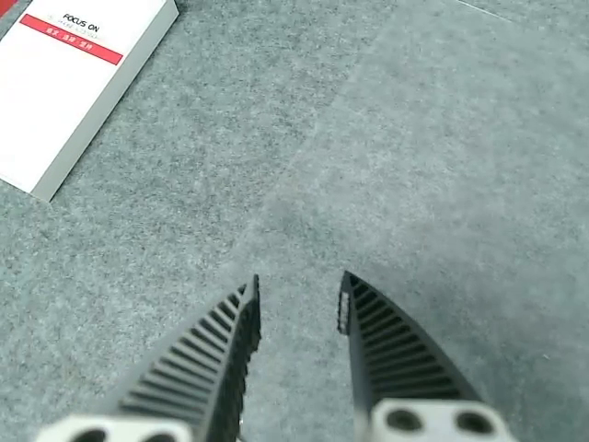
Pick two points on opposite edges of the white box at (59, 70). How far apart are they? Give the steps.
Physical span ≈ 10.0 cm
Edge pixels: (6, 33), (113, 107)
Span in the image = sqrt((113 - 6)^2 + (107 - 33)^2) = 130 px
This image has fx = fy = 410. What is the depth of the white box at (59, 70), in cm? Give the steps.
Depth = focal length * physical span / span in the image = 410 * 10.0 / 130 = 31.5 cm
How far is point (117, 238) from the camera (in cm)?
28.8
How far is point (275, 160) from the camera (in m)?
0.297
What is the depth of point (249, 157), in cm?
29.9
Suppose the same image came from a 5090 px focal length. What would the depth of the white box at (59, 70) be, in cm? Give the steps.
Depth = focal length * physical span / span in the image = 5090 * 10.0 / 130 = 391.5 cm
